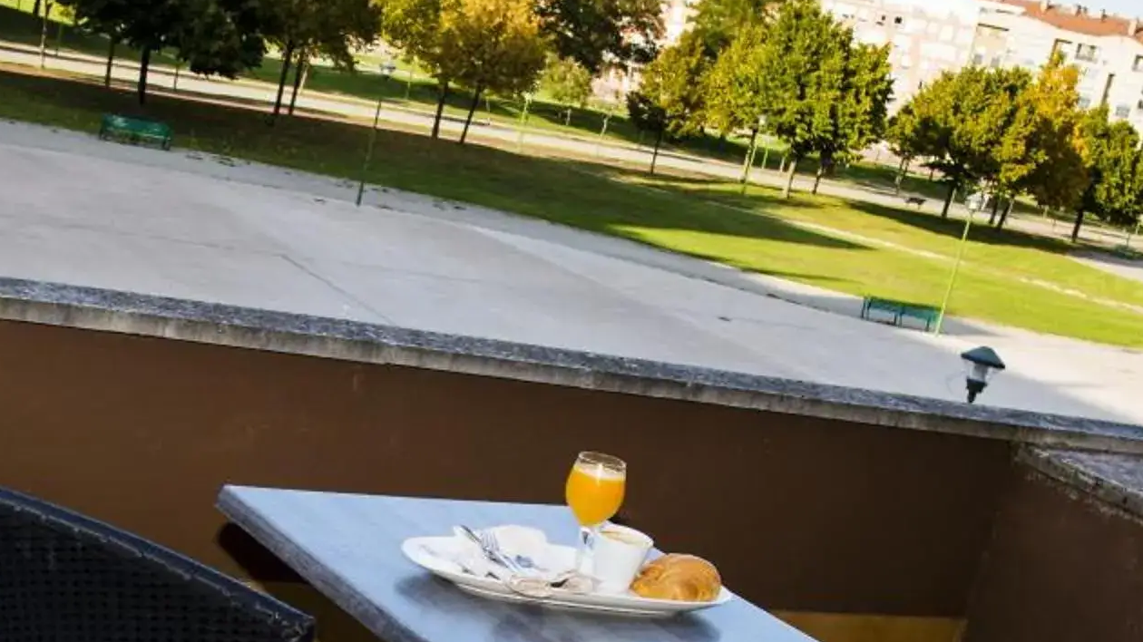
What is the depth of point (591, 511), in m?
2.693
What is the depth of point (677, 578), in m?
2.646
